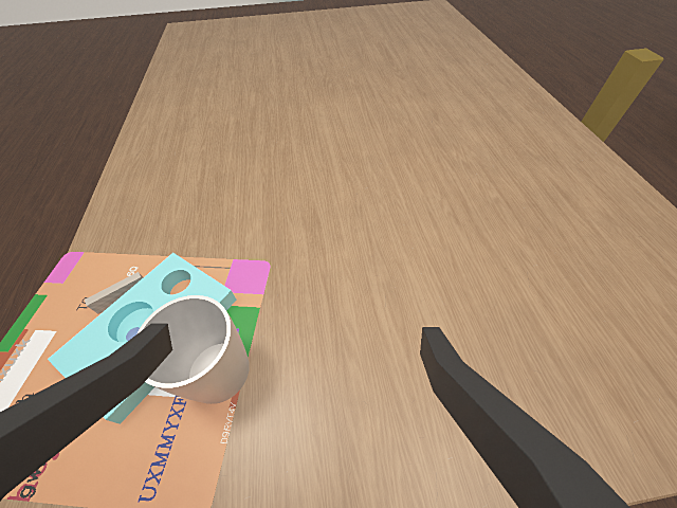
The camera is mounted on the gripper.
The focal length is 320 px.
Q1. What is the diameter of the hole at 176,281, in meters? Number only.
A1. 0.036

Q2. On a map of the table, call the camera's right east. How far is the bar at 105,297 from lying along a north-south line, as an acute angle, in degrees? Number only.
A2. 54

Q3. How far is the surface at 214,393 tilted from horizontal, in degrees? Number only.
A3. 85

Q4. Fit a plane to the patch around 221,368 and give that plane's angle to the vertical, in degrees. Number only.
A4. 2

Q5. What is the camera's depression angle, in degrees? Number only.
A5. 53

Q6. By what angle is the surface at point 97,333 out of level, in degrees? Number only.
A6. 0

